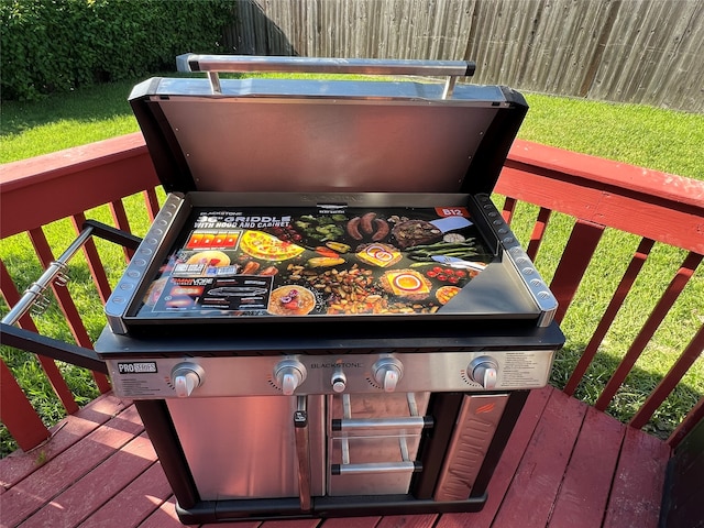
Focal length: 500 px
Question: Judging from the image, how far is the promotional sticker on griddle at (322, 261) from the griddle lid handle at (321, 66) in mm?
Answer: 462 mm

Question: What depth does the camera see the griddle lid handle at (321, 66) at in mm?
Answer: 1106 mm

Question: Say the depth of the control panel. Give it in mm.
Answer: 1116 mm

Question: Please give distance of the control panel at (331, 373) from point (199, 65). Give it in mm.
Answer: 731 mm

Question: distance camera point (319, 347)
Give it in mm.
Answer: 1067 mm

